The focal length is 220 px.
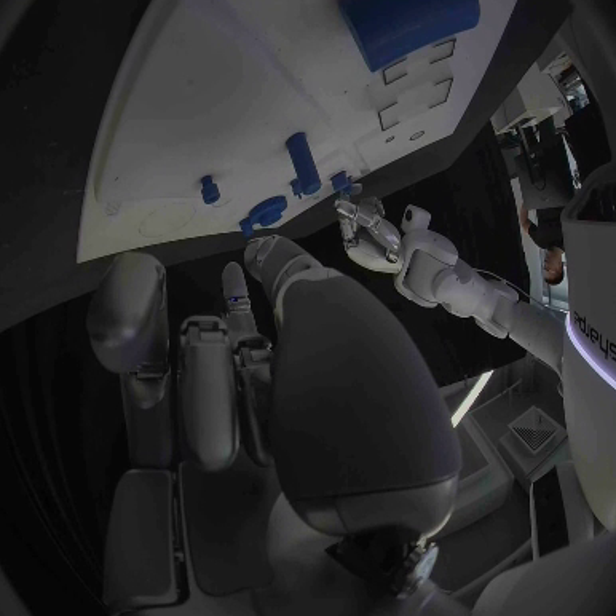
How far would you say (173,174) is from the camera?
11.1cm

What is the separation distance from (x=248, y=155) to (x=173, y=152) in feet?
0.191

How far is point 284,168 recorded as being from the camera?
20.7 centimetres

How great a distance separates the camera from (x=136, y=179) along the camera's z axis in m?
0.092

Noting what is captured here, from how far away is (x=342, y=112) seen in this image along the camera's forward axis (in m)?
0.153

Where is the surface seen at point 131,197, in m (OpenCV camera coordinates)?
(-0.113, -0.059, 0.102)

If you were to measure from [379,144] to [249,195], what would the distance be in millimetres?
169

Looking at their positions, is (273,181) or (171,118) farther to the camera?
(273,181)

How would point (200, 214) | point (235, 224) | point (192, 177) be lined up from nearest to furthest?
point (192, 177) < point (200, 214) < point (235, 224)

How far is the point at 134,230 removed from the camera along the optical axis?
161 mm

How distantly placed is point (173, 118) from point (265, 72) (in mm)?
48

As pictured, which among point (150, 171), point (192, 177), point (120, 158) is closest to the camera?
point (120, 158)

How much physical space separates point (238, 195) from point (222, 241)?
0.192m

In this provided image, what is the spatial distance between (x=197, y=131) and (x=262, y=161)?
0.073m

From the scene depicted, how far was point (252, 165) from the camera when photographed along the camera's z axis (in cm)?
15.5

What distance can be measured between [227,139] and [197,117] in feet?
0.099

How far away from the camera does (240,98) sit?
86mm

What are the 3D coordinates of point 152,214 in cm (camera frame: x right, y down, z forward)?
(-14.2, -7.0, 15.8)

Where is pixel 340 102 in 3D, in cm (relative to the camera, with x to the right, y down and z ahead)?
(2.8, -12.9, 14.0)

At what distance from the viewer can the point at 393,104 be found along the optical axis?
0.131 metres

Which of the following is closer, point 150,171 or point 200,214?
point 150,171

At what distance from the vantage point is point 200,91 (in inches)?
2.76

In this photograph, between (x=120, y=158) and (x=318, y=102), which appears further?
(x=318, y=102)
